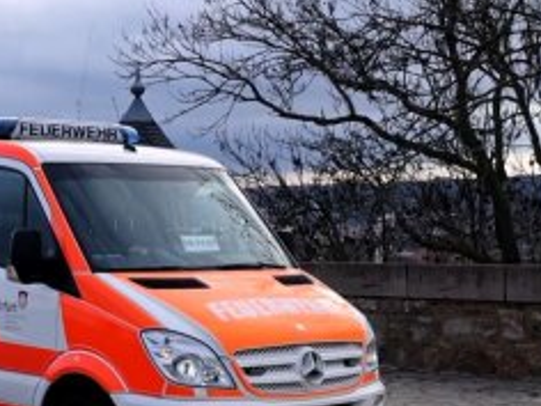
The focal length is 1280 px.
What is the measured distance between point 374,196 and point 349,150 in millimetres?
672

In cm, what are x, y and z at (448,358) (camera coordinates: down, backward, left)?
(148, -1238, -166)

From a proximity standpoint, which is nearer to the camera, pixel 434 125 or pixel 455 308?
pixel 455 308

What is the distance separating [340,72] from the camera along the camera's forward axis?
1474 cm

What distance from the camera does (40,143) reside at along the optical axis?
7708mm

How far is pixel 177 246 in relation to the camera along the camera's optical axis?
290 inches

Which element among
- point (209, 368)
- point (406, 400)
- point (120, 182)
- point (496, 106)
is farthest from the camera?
point (496, 106)

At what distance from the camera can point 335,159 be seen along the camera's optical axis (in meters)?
15.6

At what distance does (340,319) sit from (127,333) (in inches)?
49.5

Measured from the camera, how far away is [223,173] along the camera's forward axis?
8395 millimetres

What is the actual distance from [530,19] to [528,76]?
60 cm

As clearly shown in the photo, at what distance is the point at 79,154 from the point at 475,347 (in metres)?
5.70

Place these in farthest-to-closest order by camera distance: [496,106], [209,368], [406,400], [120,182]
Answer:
[496,106], [406,400], [120,182], [209,368]

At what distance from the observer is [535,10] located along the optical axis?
14083 millimetres

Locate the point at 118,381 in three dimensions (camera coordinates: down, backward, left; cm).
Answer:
(92, -653, 78)

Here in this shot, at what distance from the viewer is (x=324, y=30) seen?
14.8 metres

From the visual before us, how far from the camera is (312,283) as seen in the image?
756 cm

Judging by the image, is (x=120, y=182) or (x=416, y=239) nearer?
(x=120, y=182)

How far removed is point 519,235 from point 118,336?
973 cm

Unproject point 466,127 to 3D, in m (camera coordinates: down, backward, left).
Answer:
(-0.82, -14.42, -2.12)

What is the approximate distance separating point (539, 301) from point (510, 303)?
0.96 ft

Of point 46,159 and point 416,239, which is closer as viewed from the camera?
point 46,159

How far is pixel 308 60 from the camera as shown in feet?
48.9
